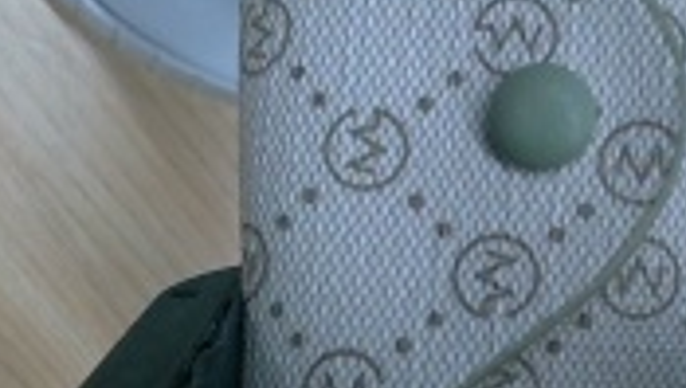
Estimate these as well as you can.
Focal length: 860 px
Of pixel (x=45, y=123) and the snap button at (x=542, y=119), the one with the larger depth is pixel (x=45, y=123).
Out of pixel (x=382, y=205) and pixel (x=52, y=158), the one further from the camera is pixel (x=52, y=158).
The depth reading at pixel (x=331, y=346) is 8.4 centimeters.
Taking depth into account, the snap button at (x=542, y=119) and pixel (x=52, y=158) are 15.6 centimeters apart.
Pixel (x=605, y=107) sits 8.2 centimeters from the camera.
